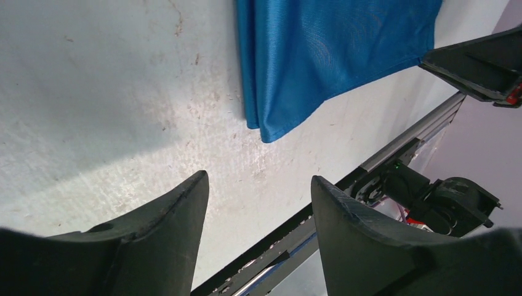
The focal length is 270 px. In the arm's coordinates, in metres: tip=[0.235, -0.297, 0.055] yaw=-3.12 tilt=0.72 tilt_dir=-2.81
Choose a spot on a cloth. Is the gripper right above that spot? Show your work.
Cloth: pixel (321, 46)
Where the gripper would land: (214, 142)
Offset right in the image ~ 0.092 m
Offset up in the image ~ 0.045 m
Image right, in the arm's axes = (cos(yaw), sin(yaw)) = (cos(-3.12), sin(-3.12)) = (-1.000, -0.022)
Image up, in the arm's axes = (-sin(yaw), cos(yaw)) = (0.022, -1.000)
Move = offset right * image right + offset up * image up = 0.092 * (-1.000, -0.022) + 0.045 * (0.022, -1.000) = (-0.091, -0.047) m
Goal = tip + move = (0.235, -0.297) + (-0.091, -0.047) = (0.144, -0.344) m
Distance to move = sqrt((-0.091)**2 + (-0.047)**2) = 0.102 m
Lined up (within 0.02 m)? 0.102 >= 0.02, so no
